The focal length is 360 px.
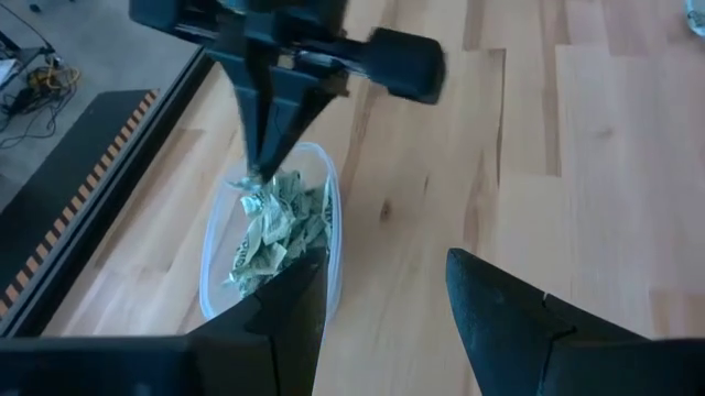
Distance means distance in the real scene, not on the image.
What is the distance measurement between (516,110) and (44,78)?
3.242 metres

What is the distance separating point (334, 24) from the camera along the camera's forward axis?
0.198m

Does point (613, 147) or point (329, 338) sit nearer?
point (329, 338)

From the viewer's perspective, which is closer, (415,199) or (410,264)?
(410,264)

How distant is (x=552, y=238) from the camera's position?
24.3 cm

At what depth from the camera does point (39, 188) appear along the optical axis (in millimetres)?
1866

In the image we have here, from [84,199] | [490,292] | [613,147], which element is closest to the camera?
[490,292]

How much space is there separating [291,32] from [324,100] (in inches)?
1.83

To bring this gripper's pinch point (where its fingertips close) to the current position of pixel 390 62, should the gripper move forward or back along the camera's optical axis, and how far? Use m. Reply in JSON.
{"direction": "forward", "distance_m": 0.061}

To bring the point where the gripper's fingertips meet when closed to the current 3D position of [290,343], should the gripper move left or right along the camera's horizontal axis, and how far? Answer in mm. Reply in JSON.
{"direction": "left", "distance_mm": 22}

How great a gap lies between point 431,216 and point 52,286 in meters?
0.336

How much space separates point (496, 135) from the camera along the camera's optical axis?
0.299 meters

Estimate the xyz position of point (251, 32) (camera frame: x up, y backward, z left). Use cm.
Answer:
(9.3, -19.6, 5.7)

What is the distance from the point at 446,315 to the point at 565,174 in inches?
5.51

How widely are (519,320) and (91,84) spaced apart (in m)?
3.001

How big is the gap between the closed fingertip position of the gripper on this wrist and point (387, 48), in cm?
11.0

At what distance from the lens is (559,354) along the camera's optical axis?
0.186ft

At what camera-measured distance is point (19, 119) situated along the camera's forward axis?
2314mm

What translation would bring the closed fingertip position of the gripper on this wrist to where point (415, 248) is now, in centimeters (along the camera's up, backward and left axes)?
(-1.5, -15.4, -3.4)

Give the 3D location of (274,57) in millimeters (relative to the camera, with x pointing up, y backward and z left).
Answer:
(85, -210, 48)

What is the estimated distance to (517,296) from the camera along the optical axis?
0.073m

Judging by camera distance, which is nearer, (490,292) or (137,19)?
(490,292)

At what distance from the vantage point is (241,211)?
1.056 ft

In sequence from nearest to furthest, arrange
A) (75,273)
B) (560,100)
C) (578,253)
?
1. (578,253)
2. (560,100)
3. (75,273)

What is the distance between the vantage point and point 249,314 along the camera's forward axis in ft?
0.215

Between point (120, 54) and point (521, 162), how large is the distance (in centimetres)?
300.0

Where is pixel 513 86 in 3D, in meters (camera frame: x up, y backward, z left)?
(0.105, -0.323, -0.144)
